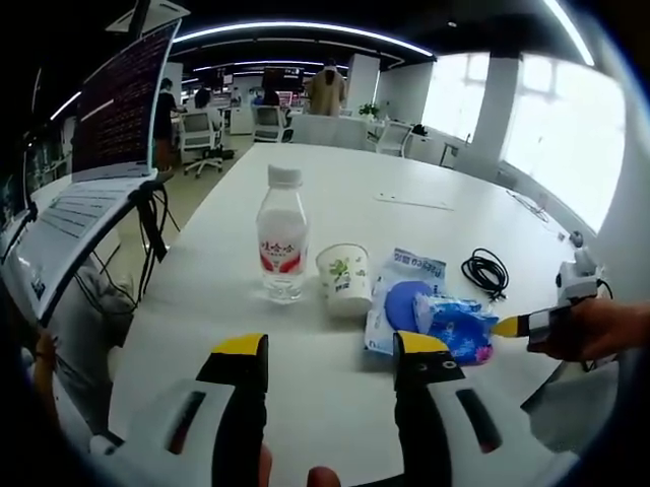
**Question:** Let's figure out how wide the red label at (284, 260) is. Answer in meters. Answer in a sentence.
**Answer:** The real-world width of the red label at (284, 260) is close to 0.045 m.

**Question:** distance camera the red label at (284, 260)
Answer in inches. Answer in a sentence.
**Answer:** Looking through the camera, the red label at (284, 260) is about 8.4 in away.

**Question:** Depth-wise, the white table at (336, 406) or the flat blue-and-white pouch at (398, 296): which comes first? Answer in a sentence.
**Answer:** The white table at (336, 406) and the flat blue-and-white pouch at (398, 296) differ in depth, and the closer of them is the white table.

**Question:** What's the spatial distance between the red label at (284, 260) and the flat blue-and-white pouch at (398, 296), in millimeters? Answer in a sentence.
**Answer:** In the real scene, the red label at (284, 260) and the flat blue-and-white pouch at (398, 296) are separated by 169 mm, point to point.

